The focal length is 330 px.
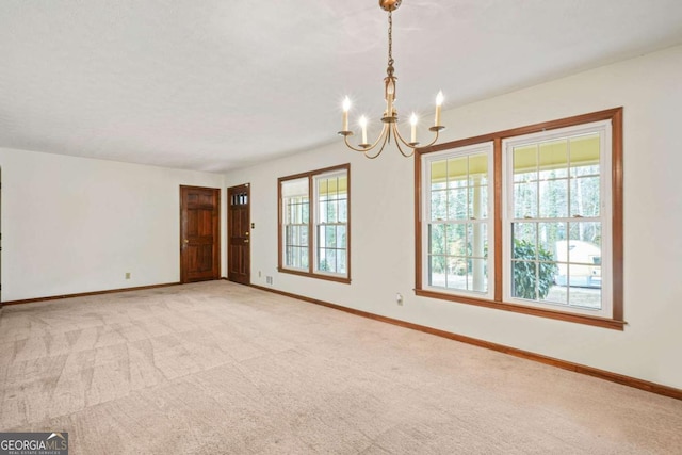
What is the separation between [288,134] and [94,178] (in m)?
4.06

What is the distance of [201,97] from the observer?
333cm

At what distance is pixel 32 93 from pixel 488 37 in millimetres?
4026

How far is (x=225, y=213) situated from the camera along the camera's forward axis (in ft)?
25.9

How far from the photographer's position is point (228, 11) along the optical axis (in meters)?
1.98

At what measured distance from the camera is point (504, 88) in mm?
3168

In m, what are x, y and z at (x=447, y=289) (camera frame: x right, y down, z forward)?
(1.21, 0.70, 3.80)

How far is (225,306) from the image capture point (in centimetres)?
525

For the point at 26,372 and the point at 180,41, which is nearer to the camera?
the point at 180,41

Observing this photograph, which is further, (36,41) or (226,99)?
(226,99)

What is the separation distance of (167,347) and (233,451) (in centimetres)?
198

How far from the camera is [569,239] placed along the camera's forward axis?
3.04m

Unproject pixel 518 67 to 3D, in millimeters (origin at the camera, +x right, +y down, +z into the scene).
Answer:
(1453, -1309, 2738)

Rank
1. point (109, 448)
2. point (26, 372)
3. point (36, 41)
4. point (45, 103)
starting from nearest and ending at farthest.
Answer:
1. point (109, 448)
2. point (36, 41)
3. point (26, 372)
4. point (45, 103)

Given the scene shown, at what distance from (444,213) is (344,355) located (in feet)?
6.34

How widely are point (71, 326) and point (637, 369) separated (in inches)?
231

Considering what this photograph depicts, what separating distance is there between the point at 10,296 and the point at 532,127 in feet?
25.3

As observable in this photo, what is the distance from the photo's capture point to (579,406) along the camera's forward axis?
230cm

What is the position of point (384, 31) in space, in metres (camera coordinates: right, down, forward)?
(0.28, -1.29, 2.21)

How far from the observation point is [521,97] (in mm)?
3211

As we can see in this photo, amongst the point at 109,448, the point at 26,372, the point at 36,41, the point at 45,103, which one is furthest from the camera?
the point at 45,103

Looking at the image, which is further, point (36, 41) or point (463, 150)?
point (463, 150)

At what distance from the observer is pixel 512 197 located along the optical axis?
10.9 ft
